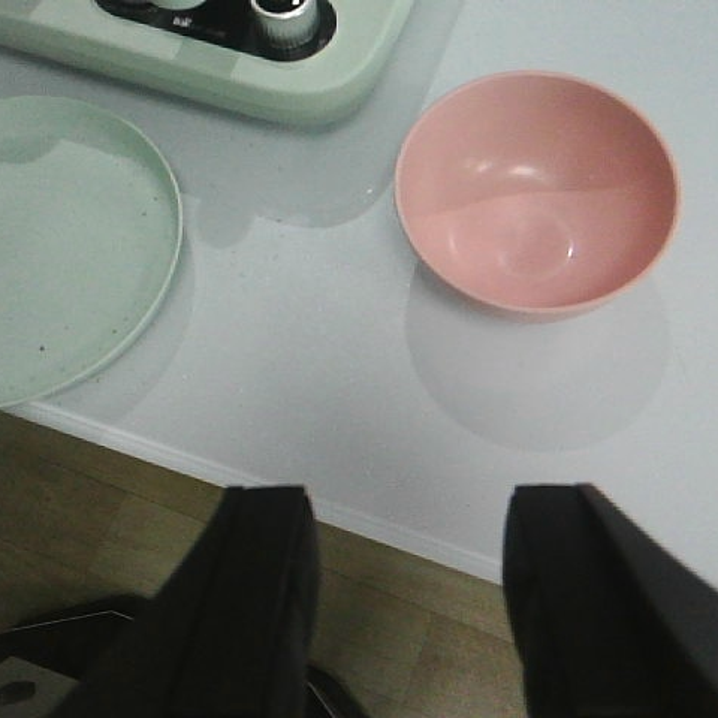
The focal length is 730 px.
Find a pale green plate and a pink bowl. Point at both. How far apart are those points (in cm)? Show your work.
Pale green plate: at (50, 202), depth ≈ 41.1 cm
Pink bowl: at (536, 183), depth ≈ 40.3 cm
Difference in the image plane ≈ 26.8 cm
Depth difference = 41.1 − 40.3 = 0.8 cm
Straight-line distance = √(difference in the image plane² + depth difference²) = √(26.8² + 0.8²) = 26.8 cm
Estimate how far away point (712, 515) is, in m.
0.35
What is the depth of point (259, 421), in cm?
37.1
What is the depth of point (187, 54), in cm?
38.0
